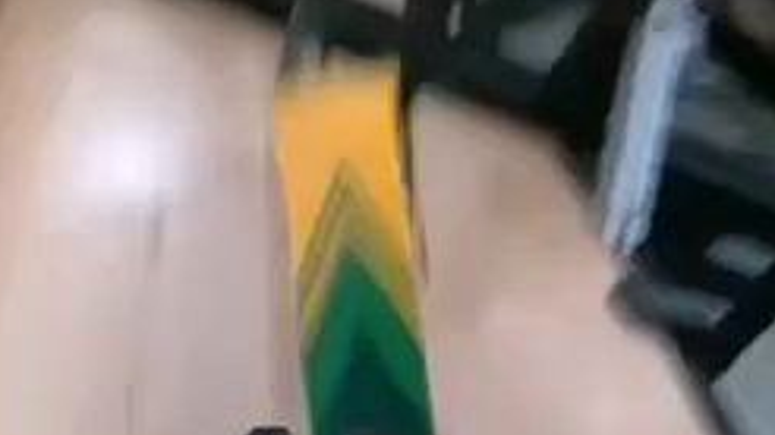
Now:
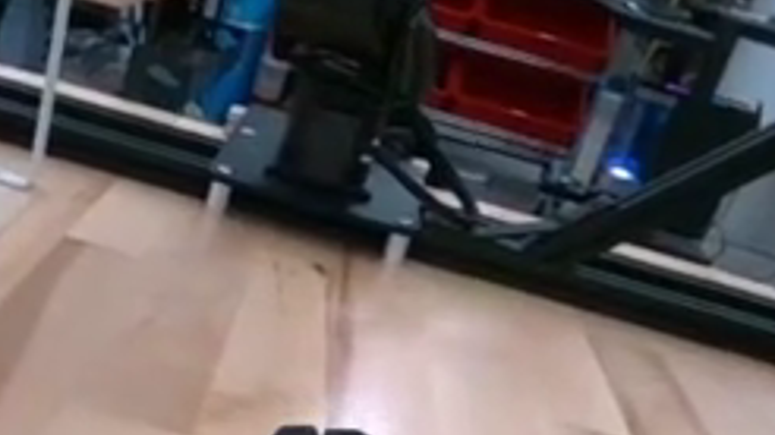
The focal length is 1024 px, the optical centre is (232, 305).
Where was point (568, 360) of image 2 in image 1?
[234, 77]
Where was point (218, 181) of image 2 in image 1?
out of view
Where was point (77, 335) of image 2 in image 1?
out of view
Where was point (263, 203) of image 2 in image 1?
out of view
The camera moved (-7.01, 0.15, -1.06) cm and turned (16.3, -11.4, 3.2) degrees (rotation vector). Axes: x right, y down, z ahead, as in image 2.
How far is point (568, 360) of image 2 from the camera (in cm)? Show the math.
Match in image 1: (234, 77)
Lens distortion: small
Without the rotation = (234, 77) rotated by (-16.3, 11.4, -3.2) degrees = (435, 366)
Disparity in x = 435 - 568 = -133 px
Pixels from centre = 435 - 232 = 203 px
Depth = (focal length * move right - pixels from centre * move ahead) / disparity = (1024 * (-7.01) - 203 * (-1.06)) / (-133) = (-7178.24 - (-215.18)) / (-133) = -6963.06 / (-133) = 52.4 cm
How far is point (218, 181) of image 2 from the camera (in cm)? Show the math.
Match in image 1: out of view, so can't triangulate
Estimated depth ~ 58.7 cm
